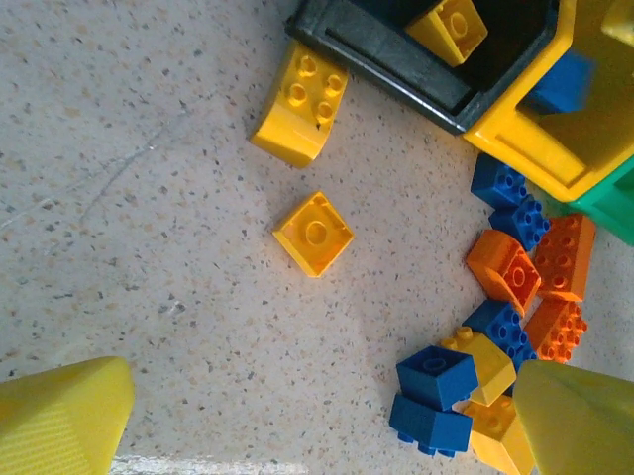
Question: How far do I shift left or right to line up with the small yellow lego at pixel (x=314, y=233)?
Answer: left: 0.4 cm

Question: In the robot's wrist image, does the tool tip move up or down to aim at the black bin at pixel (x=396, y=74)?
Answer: up

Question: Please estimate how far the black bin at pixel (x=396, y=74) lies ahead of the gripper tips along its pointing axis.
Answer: 14.9 cm

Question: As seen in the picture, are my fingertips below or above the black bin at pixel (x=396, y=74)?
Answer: below

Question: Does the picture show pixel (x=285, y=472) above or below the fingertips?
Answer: below

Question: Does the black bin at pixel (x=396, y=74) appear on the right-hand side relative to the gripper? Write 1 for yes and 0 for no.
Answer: 1

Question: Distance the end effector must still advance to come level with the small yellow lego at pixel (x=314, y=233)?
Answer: 10.5 cm

